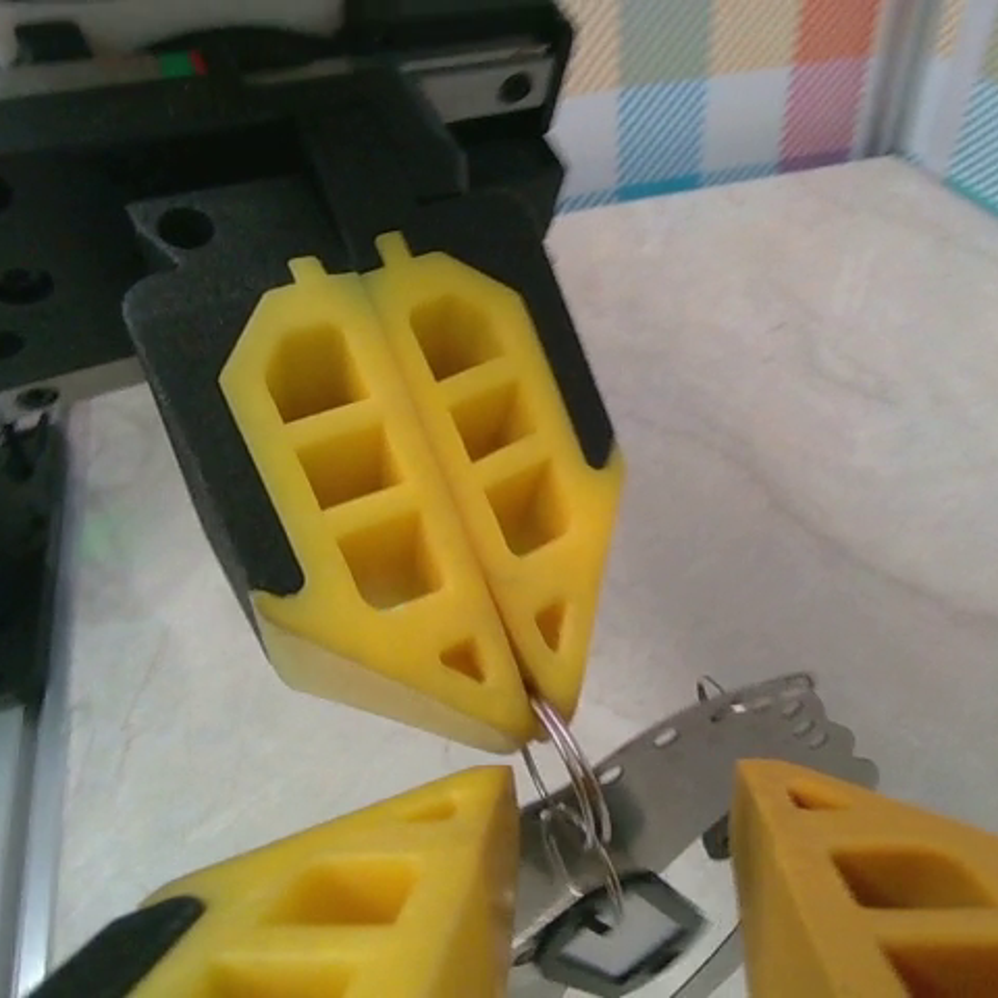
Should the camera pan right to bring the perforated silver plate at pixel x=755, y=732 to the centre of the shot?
Yes.
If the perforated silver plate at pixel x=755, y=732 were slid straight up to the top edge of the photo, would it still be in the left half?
No.
